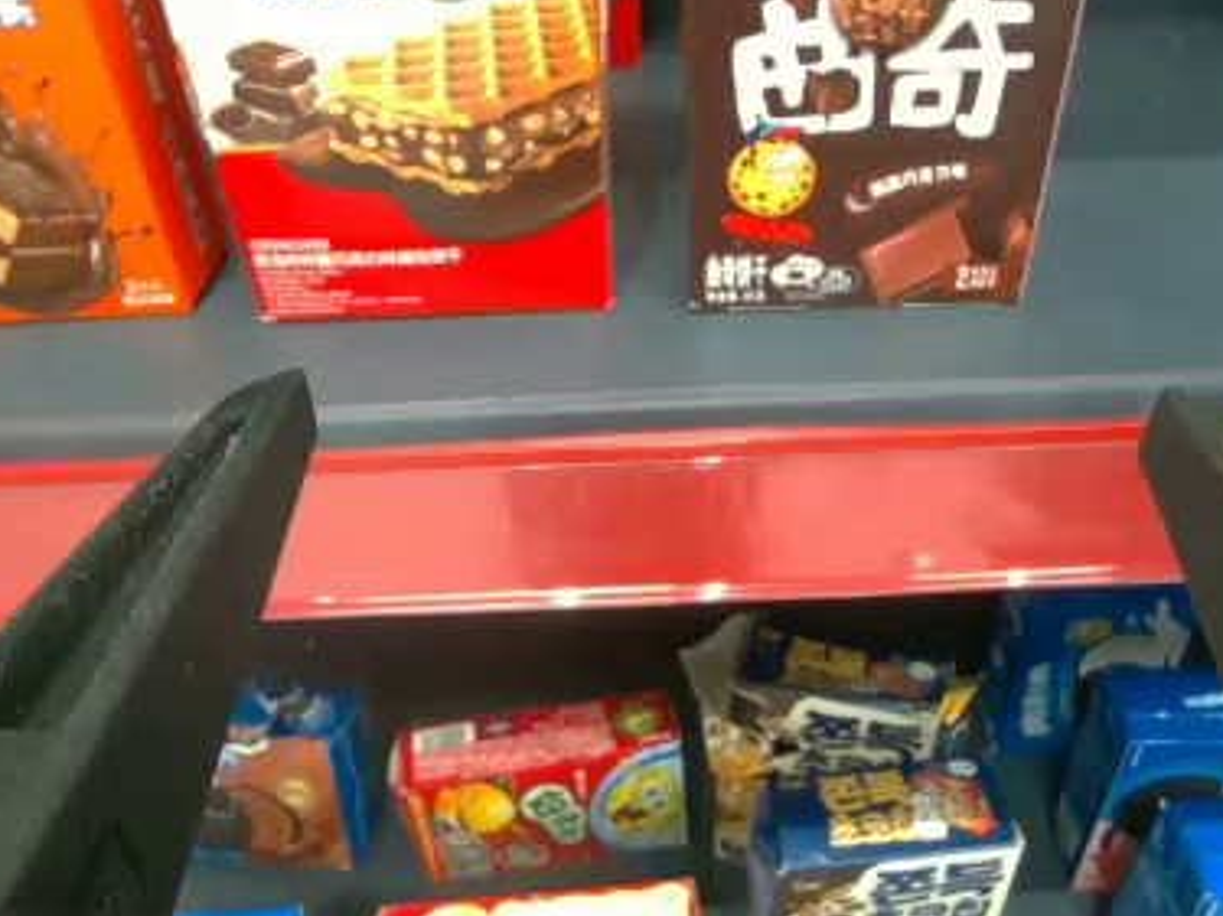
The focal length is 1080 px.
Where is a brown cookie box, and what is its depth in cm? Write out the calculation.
Pixel: (888, 76)
Edge pixels: (686, 96), (1064, 96)
Apparent size = 1064 - 686 = 378 px
Real size ≈ 8.9 cm
Depth = focal length · real size / apparent size = 1080 · 8.9 / 378 = 25.4 cm
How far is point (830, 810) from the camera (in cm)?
46.1
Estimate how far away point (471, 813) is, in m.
0.56
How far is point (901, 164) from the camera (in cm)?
26.2
